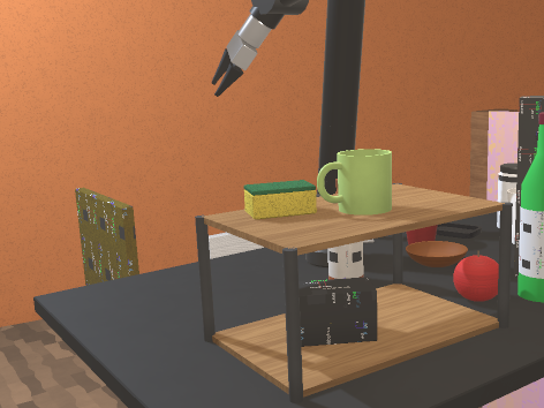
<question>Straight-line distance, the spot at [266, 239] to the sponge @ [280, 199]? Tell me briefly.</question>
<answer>approx 121 millimeters</answer>
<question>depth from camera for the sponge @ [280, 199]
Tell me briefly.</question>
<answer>Somewhere near 920 millimeters.</answer>
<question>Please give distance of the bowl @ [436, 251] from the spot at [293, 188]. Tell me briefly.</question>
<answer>534 millimeters or so.</answer>
